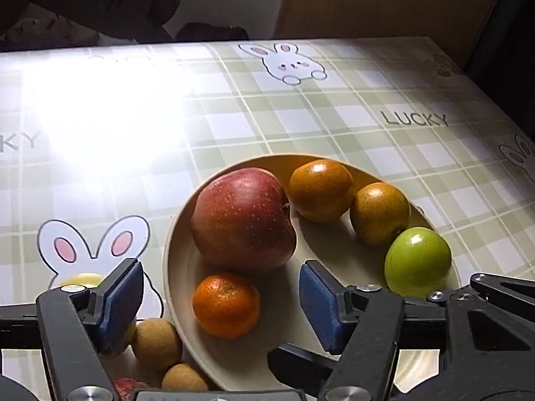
Once the image is turned upside down by a half-turn rotation, is the red apple on the right or left of the green fruit @ [418, 260]? Answer: right
Moving the center of a region of interest from the green fruit @ [418, 260] over to the red apple, is the horizontal move to the right or left? Answer: left
